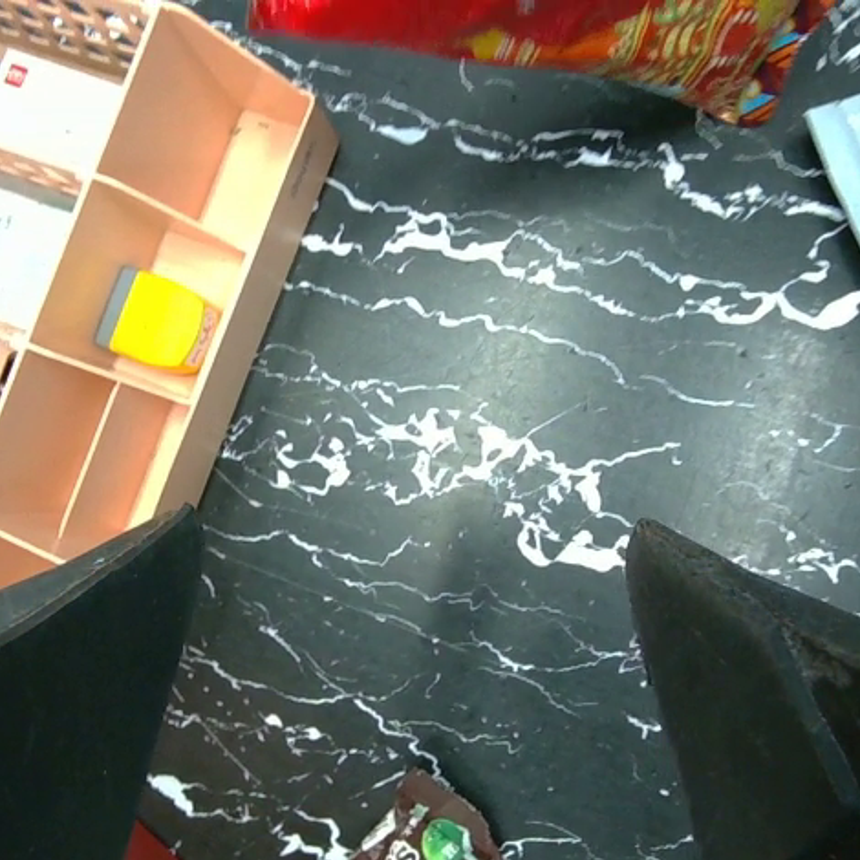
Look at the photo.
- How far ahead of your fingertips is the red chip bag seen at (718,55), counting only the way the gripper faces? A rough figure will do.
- about 24 cm
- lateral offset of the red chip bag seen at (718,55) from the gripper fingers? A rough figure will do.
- 13 cm right
